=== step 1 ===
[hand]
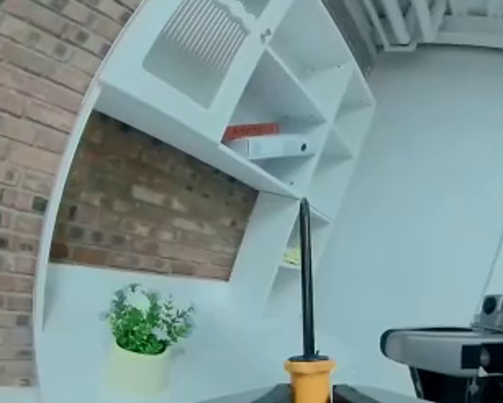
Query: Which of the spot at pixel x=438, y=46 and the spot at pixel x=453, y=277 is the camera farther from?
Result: The spot at pixel x=438, y=46
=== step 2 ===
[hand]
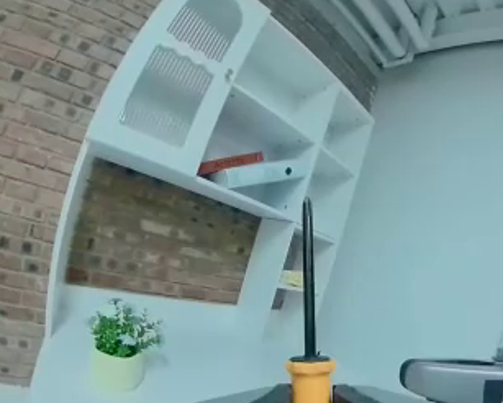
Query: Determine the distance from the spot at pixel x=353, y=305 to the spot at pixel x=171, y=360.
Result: Roughly 94.1 cm
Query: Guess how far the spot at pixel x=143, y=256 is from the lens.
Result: Roughly 94.7 cm
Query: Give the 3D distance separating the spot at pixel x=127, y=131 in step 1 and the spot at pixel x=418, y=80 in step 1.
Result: Roughly 162.6 cm
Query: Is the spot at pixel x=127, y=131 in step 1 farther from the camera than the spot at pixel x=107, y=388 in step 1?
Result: Yep
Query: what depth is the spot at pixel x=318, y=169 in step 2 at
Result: Roughly 117.2 cm
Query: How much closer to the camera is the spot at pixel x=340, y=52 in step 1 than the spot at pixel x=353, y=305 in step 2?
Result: 17.6 cm
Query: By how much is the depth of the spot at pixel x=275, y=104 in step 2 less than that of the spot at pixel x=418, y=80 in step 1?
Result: 20.5 cm
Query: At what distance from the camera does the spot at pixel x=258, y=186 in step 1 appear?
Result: Roughly 99.3 cm
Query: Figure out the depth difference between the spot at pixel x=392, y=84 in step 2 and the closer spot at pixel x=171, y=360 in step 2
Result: Roughly 93.5 cm
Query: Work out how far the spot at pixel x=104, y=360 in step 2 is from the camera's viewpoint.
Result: Roughly 42.9 cm
